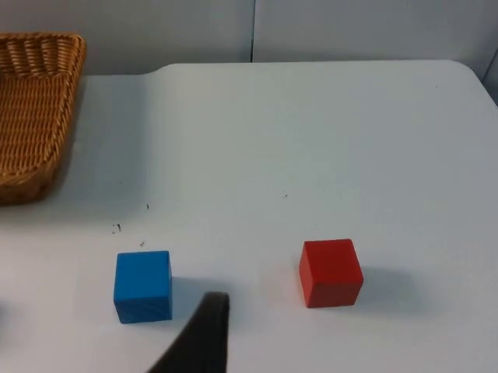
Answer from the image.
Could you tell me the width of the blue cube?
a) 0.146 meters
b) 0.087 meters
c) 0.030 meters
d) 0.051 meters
d) 0.051 meters
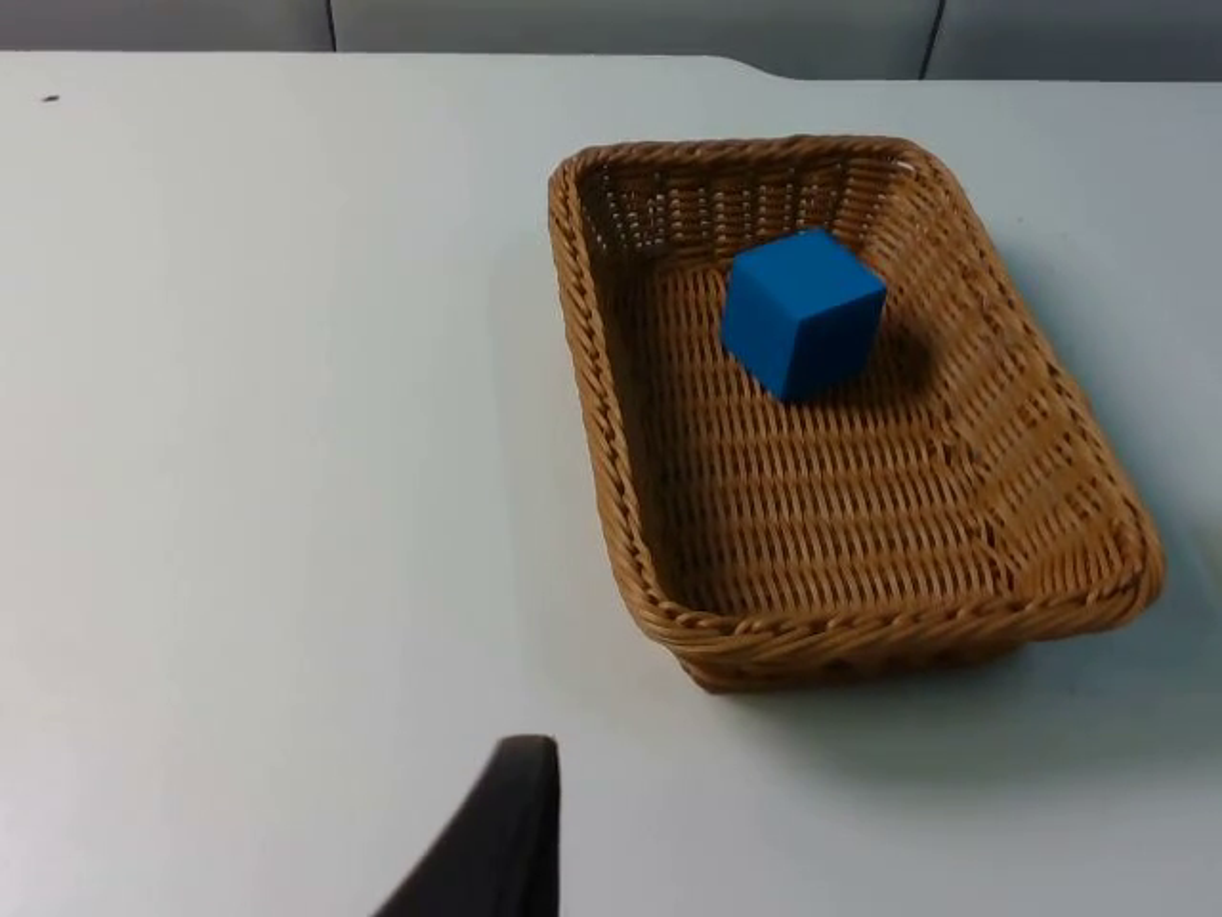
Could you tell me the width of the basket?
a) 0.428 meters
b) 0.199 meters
b) 0.199 meters
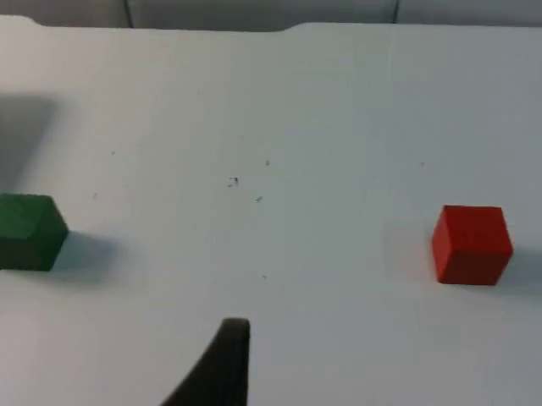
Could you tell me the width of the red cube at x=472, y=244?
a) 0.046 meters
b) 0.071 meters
b) 0.071 meters
